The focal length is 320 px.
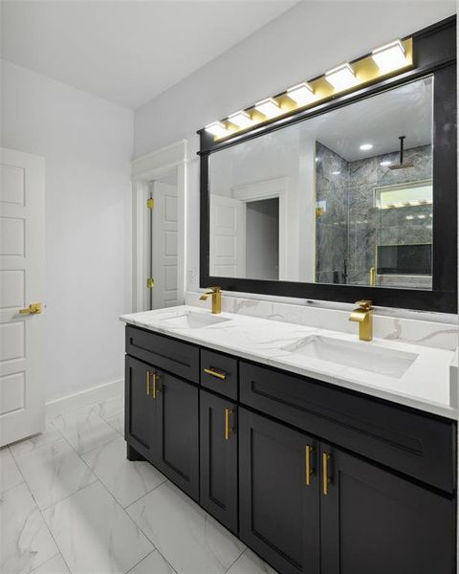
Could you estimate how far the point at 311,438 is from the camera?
41.6 inches

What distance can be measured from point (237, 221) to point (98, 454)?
1742 mm

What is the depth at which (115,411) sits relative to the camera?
2637 mm

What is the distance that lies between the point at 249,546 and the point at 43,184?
2422mm

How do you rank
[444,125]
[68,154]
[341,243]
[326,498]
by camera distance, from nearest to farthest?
[326,498], [444,125], [341,243], [68,154]

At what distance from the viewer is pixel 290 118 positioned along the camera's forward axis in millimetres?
1754

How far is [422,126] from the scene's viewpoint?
132 cm

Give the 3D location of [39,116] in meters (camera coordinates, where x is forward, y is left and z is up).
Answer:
(2.39, 1.43, 1.28)

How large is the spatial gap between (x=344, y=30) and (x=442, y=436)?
1788mm

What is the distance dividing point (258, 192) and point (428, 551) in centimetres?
170

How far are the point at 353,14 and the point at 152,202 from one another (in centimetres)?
205

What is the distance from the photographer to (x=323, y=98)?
5.28 ft

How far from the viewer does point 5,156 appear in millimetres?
2035

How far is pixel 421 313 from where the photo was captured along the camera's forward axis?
1334 mm

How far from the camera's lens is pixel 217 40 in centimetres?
202

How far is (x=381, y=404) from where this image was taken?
90 centimetres

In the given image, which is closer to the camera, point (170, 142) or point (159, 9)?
point (159, 9)

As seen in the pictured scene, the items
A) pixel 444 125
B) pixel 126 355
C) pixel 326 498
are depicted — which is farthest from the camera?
pixel 126 355

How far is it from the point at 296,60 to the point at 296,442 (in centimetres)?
188

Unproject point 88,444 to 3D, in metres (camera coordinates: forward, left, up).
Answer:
(2.16, 0.96, -1.07)

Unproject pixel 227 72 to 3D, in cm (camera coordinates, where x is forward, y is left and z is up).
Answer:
(210, 2, 142)

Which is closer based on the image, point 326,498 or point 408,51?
point 326,498

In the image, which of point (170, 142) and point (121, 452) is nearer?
point (121, 452)
